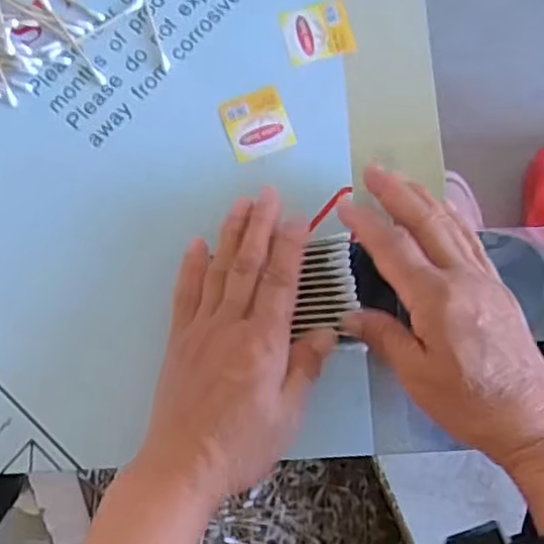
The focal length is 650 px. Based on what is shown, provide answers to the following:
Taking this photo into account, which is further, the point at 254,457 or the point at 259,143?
the point at 259,143

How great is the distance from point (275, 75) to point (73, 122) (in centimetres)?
13.5

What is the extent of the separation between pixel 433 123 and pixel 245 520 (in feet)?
1.637

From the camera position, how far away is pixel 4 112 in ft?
1.389

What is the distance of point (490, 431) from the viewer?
0.295m

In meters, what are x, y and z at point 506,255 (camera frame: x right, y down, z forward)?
(0.139, -0.010, 0.386)

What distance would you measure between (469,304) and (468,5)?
75.8 centimetres

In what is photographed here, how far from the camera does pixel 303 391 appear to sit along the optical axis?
335 millimetres

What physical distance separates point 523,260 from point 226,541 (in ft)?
1.599

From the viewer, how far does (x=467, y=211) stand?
2.703 ft

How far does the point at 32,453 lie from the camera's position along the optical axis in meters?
0.382

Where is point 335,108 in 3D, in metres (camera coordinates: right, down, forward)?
(0.041, -0.105, 0.413)

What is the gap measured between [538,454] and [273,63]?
28.0 cm

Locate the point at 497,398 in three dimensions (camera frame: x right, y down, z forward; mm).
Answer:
(102, 57, 293)

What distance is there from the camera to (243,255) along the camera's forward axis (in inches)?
14.00

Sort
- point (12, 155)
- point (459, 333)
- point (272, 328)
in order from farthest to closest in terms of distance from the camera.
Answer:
1. point (12, 155)
2. point (272, 328)
3. point (459, 333)

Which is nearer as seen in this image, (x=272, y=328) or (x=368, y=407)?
(x=272, y=328)

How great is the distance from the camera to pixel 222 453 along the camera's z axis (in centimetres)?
31.3

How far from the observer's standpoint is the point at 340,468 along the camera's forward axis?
0.772 meters

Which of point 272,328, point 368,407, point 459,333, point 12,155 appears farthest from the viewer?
point 12,155

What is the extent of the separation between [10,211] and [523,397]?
32.4 cm

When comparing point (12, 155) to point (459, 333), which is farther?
point (12, 155)

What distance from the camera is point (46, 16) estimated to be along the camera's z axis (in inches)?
16.99
